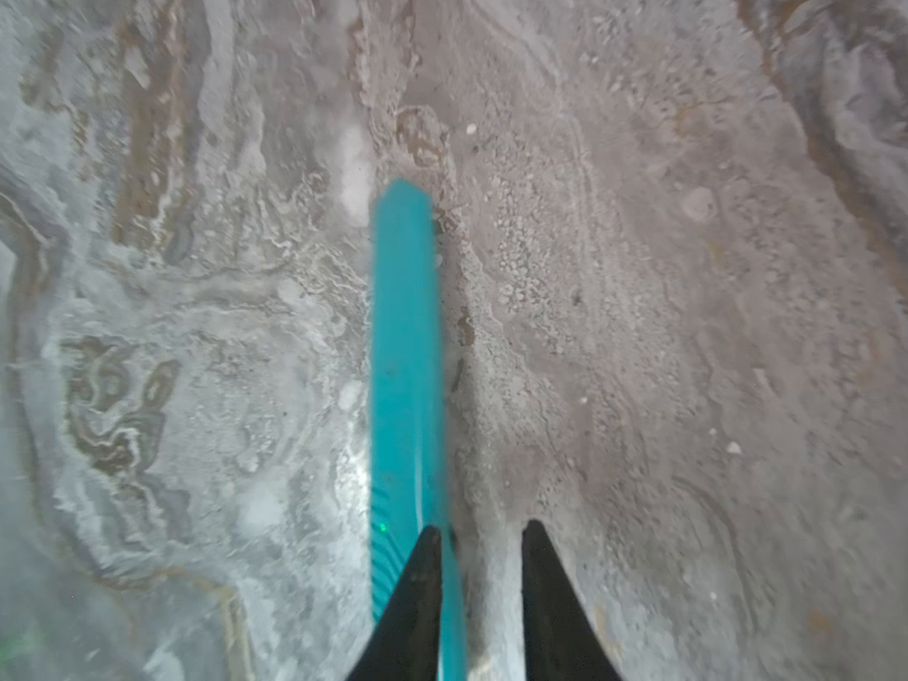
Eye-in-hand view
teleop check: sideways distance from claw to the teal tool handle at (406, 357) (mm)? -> Left 19 mm.
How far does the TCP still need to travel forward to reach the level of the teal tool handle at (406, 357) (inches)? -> About 1.5 in.
